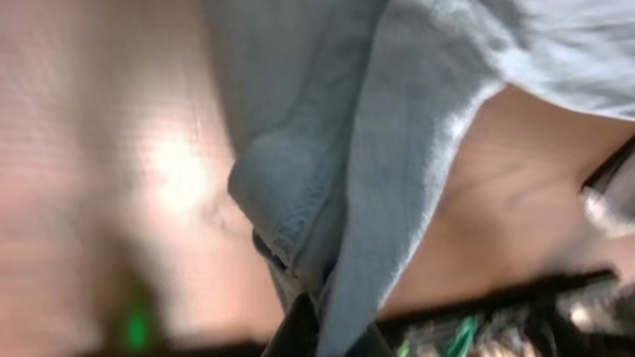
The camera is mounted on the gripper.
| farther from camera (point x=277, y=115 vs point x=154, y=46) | point x=277, y=115 |
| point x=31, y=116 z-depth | 8.2 inches |
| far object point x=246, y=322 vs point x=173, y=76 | point x=246, y=322 |
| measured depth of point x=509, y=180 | 15.9 inches |
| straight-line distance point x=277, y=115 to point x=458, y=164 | 7.0 inches |
